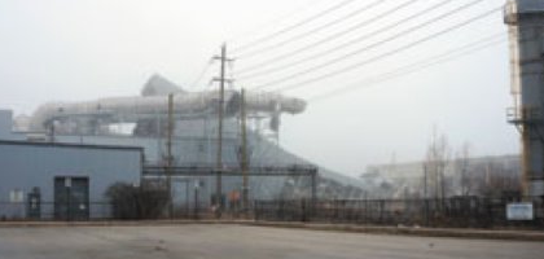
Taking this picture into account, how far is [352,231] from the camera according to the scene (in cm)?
3545

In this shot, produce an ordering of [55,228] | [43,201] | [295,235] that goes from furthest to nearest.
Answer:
1. [43,201]
2. [55,228]
3. [295,235]

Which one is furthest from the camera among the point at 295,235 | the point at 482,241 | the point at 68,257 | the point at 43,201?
the point at 43,201

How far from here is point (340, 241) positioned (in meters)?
27.4

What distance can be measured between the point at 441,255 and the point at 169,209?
124 ft

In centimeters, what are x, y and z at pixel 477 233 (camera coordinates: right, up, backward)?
(801, -407, -2889)

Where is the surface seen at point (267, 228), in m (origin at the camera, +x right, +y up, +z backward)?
(-0.25, -5.54, -41.31)

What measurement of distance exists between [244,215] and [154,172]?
1996 centimetres

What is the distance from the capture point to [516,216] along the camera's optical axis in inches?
1234

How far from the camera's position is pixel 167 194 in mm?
55492

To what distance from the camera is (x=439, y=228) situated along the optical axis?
32275 millimetres

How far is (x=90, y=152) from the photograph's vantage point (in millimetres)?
59391

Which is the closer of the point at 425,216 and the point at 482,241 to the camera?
the point at 482,241

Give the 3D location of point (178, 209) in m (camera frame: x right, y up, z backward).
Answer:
(-7.82, -6.64, -61.55)

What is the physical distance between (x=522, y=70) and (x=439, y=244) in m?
24.6

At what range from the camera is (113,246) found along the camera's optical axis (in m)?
24.6

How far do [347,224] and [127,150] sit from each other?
91.5ft

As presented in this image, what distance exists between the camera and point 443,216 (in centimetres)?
3635

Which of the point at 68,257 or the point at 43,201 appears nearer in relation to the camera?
the point at 68,257

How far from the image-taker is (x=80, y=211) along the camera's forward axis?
56.8 m

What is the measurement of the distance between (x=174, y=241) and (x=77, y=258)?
8346 mm

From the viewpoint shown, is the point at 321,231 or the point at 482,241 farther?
the point at 321,231

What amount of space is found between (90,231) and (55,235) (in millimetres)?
4601
